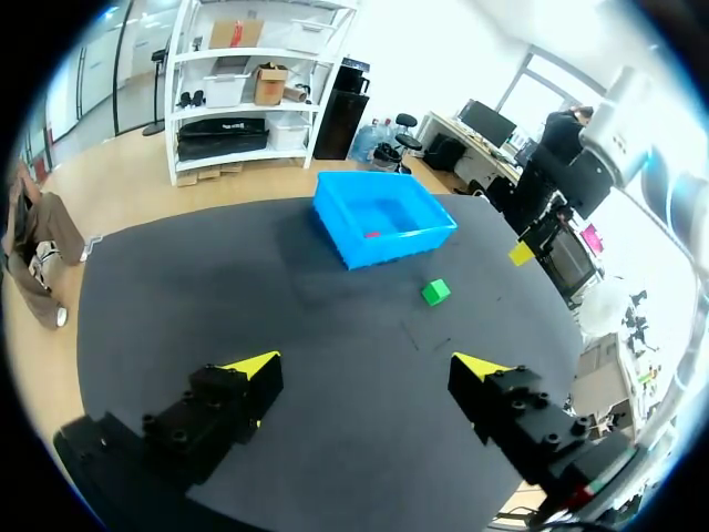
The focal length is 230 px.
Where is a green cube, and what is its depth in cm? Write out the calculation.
Position in the image: (435, 293)
Edges: (423, 299), (446, 285)
Size in pixels = sqrt((446 - 423)^2 + (299 - 285)^2) = 27 px
Actual size: about 4.4 cm
Depth = focal length * actual size / size in pixels = 230 * 4.4 / 27 = 37.5 cm
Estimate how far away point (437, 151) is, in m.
2.51
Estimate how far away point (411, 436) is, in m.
0.23
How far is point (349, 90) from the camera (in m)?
1.52
